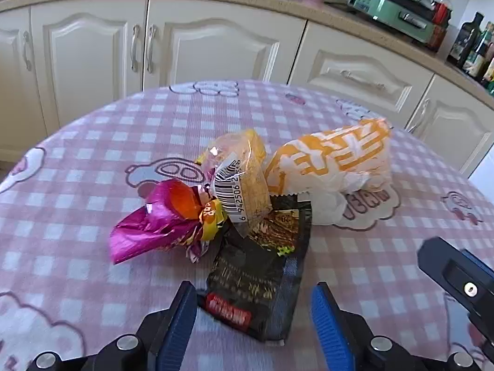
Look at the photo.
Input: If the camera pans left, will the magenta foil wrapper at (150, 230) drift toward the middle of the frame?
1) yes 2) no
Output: 1
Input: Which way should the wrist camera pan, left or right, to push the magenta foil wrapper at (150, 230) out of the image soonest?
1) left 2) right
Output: 2
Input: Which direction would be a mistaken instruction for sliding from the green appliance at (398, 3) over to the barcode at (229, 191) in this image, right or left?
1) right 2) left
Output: 1
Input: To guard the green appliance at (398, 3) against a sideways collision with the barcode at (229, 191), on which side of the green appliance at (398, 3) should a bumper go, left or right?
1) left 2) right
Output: 1
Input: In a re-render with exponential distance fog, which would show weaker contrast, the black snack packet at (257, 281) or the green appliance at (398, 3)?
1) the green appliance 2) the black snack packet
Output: 1
